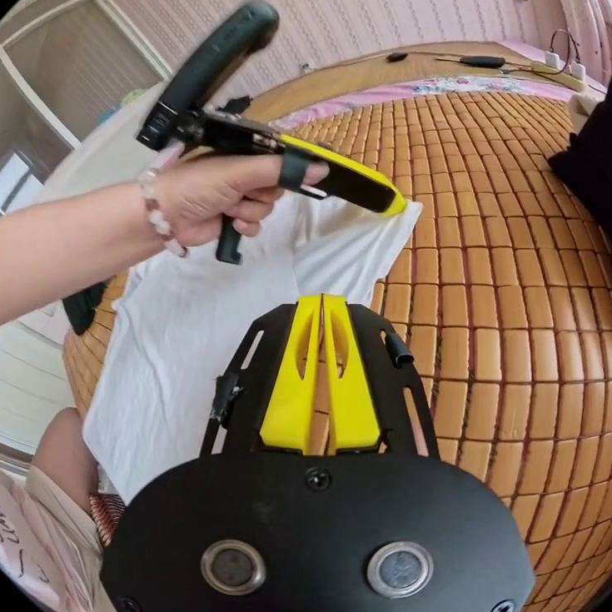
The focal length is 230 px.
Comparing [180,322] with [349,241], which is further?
[180,322]

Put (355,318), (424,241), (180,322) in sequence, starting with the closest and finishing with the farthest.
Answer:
(355,318) < (424,241) < (180,322)

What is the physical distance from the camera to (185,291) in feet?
1.15

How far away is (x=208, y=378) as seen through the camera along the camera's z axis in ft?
0.80

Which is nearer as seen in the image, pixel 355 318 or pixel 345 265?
pixel 355 318

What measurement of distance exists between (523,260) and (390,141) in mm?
277

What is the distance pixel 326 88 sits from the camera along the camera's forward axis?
63.1 centimetres

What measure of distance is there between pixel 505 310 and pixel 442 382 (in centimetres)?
7.6

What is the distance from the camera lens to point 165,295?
38.0 cm

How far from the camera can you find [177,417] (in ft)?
0.79

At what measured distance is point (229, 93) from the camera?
1.25 metres

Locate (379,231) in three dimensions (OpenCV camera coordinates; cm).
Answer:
(7.6, -7.8, 22.9)

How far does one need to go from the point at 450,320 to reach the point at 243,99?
1.72m

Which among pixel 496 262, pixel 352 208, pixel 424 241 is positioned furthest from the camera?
pixel 352 208

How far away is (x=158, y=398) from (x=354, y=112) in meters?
0.65

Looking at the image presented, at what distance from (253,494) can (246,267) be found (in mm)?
284

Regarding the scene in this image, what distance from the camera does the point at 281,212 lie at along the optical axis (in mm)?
325

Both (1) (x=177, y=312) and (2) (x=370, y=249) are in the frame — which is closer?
(2) (x=370, y=249)

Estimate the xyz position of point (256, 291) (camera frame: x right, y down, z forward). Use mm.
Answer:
(-58, -17, 270)

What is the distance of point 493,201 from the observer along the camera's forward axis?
0.18m

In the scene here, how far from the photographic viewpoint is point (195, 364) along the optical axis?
26.4cm

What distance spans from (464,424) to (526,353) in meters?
0.07

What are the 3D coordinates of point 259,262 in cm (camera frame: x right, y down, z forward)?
(-6.0, -5.5, 29.4)
